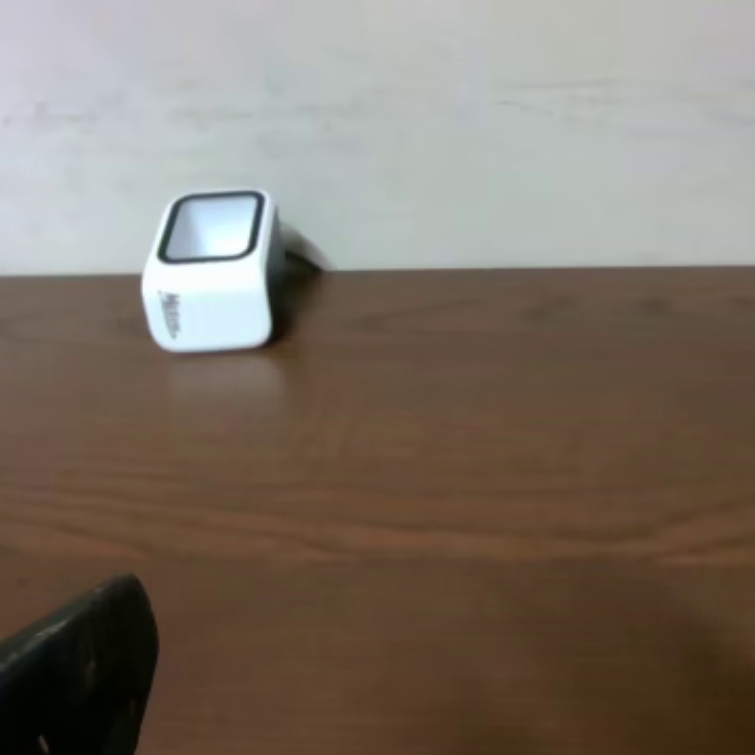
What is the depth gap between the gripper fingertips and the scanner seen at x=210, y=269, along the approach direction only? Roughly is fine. 37 centimeters in the pointing direction.
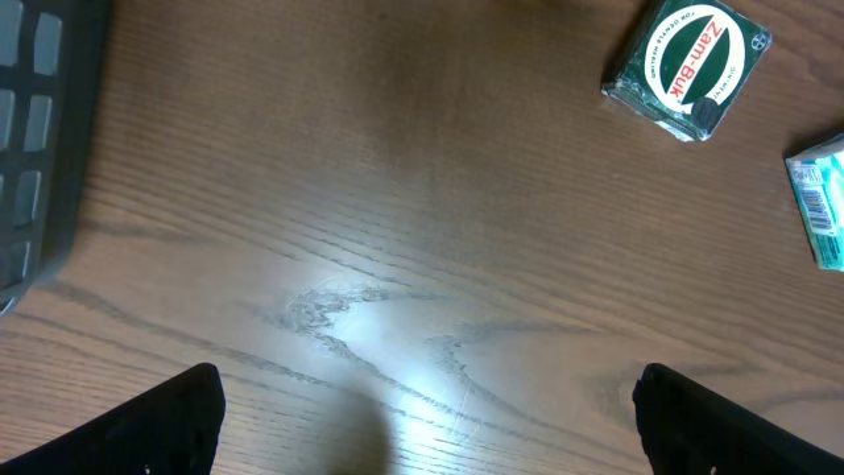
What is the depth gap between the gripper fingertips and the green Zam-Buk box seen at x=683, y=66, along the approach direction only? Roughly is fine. 17 centimeters in the pointing direction.
